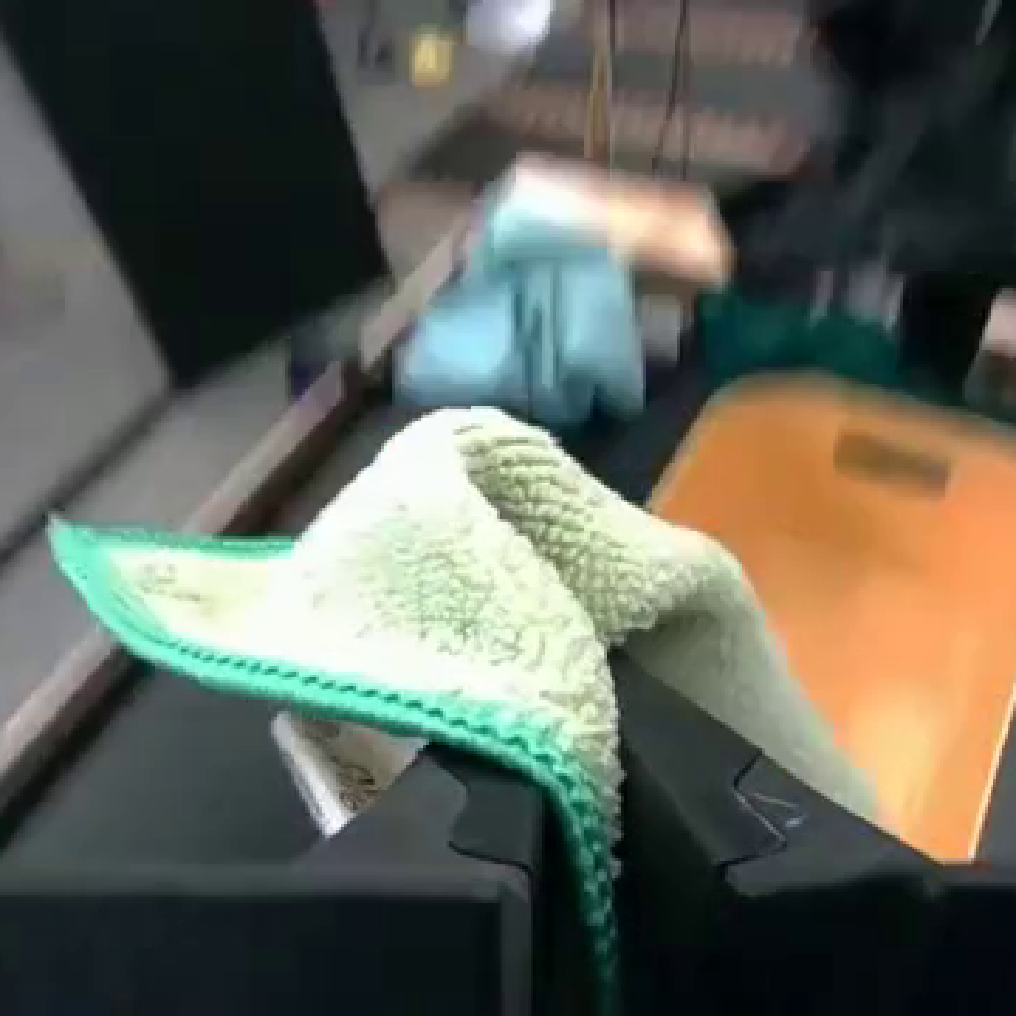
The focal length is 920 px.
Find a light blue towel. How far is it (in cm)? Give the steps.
Pixel: (523, 342)
Edge pixels: (437, 301), (635, 330)
Size in pixels = sqrt((635 - 437)**2 + (330 - 301)**2) = 200 px
True size ~ 14.8 cm
Distance = focal length * true size / size in pixels = 920 * 14.8 / 200 = 68.1 cm
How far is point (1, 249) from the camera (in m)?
2.569
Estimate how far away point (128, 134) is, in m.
1.610
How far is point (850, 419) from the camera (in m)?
0.489
